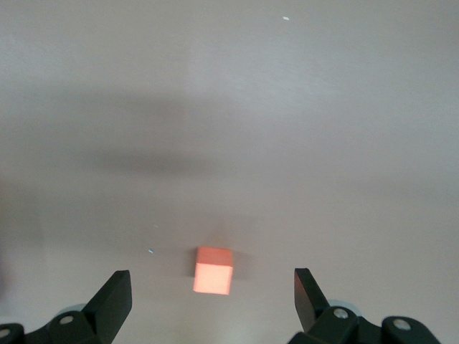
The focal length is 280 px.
[request] what's the forward distance to the orange cube near column 214, row 263 from the fingertips along the gripper's axis
[cm] Round it. Spell it out.
[reply] Thirty-two centimetres.
